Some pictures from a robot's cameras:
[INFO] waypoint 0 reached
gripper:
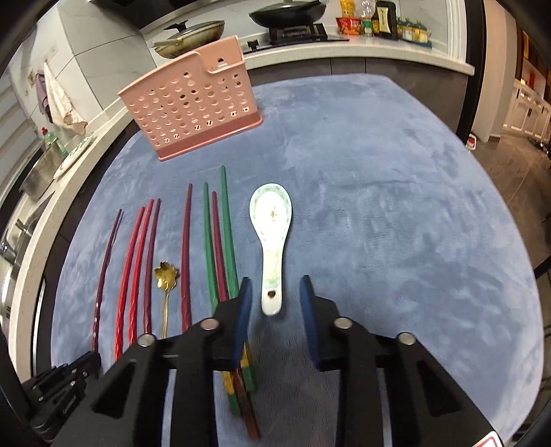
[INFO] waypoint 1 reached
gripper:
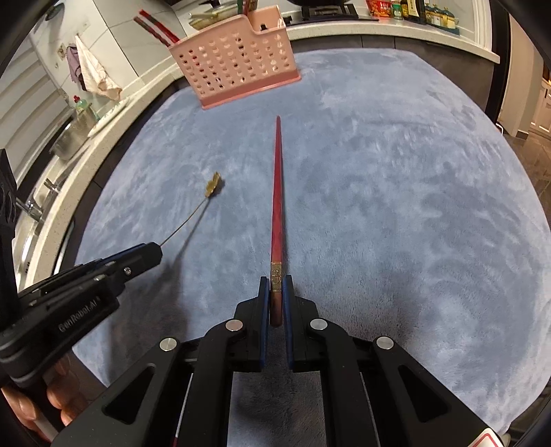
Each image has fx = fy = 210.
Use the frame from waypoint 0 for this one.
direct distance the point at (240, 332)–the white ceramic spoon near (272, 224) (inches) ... 4.3
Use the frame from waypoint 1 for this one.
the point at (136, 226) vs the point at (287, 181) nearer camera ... point at (287, 181)
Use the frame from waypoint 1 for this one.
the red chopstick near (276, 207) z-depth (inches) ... 6.5
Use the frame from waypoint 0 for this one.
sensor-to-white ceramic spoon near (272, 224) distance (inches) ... 7.0
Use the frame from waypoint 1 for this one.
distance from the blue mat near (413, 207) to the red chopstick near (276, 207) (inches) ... 4.3
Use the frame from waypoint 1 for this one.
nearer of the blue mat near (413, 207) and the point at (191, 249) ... blue mat near (413, 207)
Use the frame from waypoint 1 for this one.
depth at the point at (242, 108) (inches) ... 11.3
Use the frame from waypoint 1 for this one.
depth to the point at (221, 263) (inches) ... 6.5
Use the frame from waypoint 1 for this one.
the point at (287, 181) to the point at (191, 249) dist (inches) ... 4.2
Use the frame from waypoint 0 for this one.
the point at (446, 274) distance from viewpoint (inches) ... 5.1
